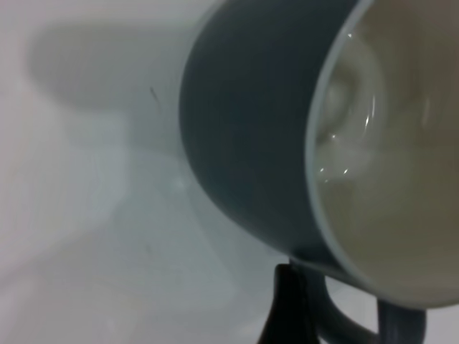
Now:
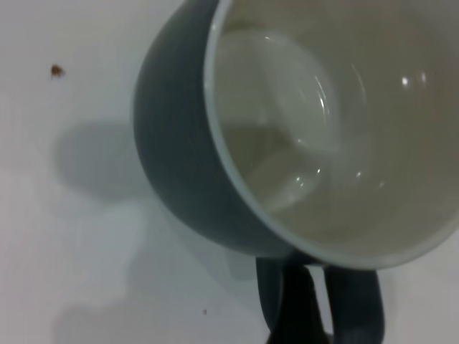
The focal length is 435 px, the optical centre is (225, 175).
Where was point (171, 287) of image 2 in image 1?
[115, 75]
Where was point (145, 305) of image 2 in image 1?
[81, 85]
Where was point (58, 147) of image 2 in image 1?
out of view
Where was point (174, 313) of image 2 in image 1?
[113, 106]
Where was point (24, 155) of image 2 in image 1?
out of view
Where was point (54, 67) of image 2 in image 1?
out of view
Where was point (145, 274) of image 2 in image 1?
[88, 50]
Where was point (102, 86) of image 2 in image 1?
out of view
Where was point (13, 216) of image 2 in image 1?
out of view
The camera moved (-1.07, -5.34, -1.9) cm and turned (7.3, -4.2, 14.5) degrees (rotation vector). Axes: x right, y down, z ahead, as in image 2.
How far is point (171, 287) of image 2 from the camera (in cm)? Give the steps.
In image 1: (115, 75)
Lens distortion: small
Without the rotation = (115, 75) rotated by (-7.3, 4.2, -14.5) degrees = (136, 158)
Parallax in y = 158 - 287 = -129 px
Pixels from centre = 158 - 175 = -17 px
Depth = (focal length · move down - pixels from centre · move ahead) / parallax = (435 · (-5.34) - (-17) · (-1.9)) / (-129) = (-2322.9 - 32.3) / (-129) = -2355.2 / (-129) = 18.3 cm
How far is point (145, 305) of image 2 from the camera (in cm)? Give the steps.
In image 1: (81, 85)
Lens distortion: small
Without the rotation = (81, 85) rotated by (-7.3, 4.2, -14.5) degrees = (107, 176)
Parallax in y = 176 - 305 = -129 px
Pixels from centre = 176 - 175 = 1 px
Depth = (focal length · move down - pixels from centre · move ahead) / parallax = (435 · (-5.34) - 1 · (-1.9)) / (-129) = (-2322.9 - (-1.9)) / (-129) = -2321 / (-129) = 18.0 cm
